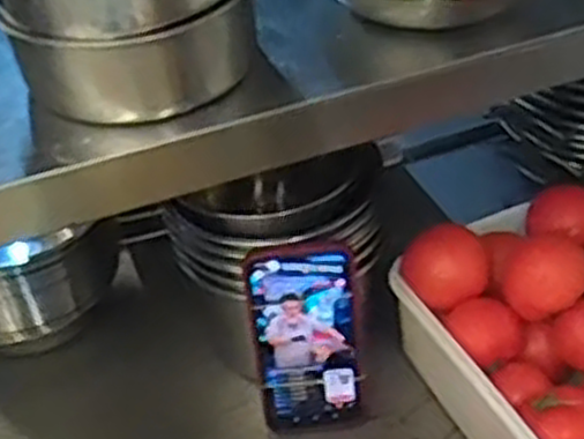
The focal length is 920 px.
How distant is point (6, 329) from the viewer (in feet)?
2.546

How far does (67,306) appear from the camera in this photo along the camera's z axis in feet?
2.626

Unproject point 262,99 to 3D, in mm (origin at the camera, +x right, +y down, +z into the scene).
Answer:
(-17, -72, 562)

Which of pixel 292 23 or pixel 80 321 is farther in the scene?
pixel 80 321

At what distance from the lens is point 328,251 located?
64.5 centimetres

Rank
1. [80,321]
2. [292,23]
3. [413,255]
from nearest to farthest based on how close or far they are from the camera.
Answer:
[292,23], [413,255], [80,321]

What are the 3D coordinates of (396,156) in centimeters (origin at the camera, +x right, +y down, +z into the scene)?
(10.6, -6.3, 91.9)

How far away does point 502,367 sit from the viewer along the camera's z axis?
667mm

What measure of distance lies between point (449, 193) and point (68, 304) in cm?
37.4

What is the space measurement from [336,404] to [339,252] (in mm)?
133

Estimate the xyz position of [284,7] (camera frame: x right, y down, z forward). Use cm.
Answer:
(-0.4, -14.6, 63.8)

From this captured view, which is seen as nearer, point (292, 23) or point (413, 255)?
point (292, 23)

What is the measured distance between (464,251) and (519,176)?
0.698 feet

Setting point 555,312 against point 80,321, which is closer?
point 555,312

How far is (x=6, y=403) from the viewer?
0.781m

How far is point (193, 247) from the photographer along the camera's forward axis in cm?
69.4

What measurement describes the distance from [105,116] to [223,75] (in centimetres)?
7.5

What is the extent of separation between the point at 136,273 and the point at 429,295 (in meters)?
0.318

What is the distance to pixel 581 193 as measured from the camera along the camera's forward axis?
0.721 meters

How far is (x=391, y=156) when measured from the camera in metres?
0.922

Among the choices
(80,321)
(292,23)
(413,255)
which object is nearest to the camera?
(292,23)

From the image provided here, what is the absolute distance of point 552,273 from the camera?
65.0 centimetres

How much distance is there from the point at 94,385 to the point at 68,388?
0.069ft
